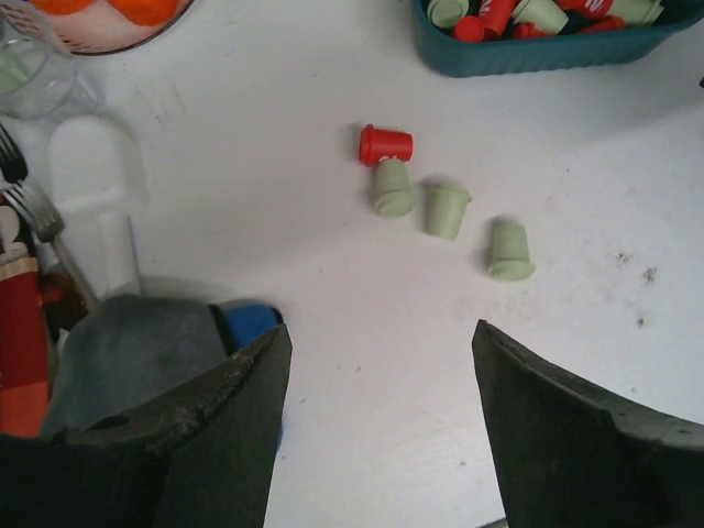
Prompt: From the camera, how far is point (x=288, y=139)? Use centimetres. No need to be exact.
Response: 40 cm

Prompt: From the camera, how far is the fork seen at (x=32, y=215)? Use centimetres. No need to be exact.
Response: 39 cm

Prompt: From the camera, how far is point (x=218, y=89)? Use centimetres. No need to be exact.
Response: 41 cm

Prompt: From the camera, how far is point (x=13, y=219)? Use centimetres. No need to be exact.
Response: 38 cm

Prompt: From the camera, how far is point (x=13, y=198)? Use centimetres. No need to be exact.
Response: 39 cm

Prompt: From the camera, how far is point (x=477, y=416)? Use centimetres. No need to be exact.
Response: 36 cm

